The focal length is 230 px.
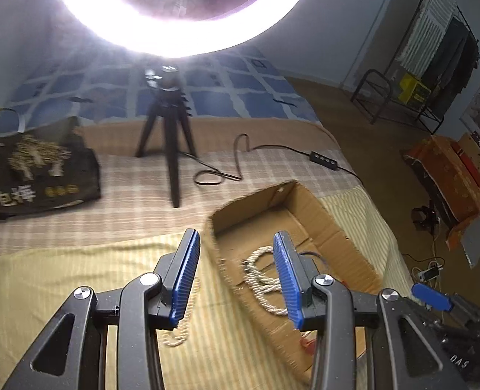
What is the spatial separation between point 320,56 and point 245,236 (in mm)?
1843

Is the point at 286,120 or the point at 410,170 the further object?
the point at 410,170

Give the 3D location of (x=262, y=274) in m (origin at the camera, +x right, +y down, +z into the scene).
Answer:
(0.031, 0.110, 0.302)

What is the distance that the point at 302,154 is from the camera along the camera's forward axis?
0.499 m

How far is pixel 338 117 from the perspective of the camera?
1.448m

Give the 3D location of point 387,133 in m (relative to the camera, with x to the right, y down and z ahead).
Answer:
(1.221, -0.479, 1.560)

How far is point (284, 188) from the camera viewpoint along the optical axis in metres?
0.347

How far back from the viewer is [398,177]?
1215 millimetres

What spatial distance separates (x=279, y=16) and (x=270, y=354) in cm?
40.8

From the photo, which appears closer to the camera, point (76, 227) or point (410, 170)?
point (76, 227)

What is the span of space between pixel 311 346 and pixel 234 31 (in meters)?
0.367

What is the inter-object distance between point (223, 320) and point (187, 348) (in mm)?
60

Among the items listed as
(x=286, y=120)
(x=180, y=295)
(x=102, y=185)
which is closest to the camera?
(x=180, y=295)

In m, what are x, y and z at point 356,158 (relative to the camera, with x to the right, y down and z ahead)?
(0.671, -0.199, 1.191)

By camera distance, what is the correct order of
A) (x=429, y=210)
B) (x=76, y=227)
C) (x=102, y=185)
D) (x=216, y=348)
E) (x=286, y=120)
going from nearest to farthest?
(x=216, y=348)
(x=76, y=227)
(x=102, y=185)
(x=286, y=120)
(x=429, y=210)

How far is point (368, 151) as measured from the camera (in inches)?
50.37

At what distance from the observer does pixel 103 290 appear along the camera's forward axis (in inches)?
9.29

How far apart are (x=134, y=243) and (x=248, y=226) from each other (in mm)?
170

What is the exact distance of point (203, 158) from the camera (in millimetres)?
416

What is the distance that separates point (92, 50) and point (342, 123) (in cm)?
149.9

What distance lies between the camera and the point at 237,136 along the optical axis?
47.8 cm

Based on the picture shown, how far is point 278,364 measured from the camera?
0.775 ft

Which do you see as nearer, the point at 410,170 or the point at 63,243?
the point at 63,243
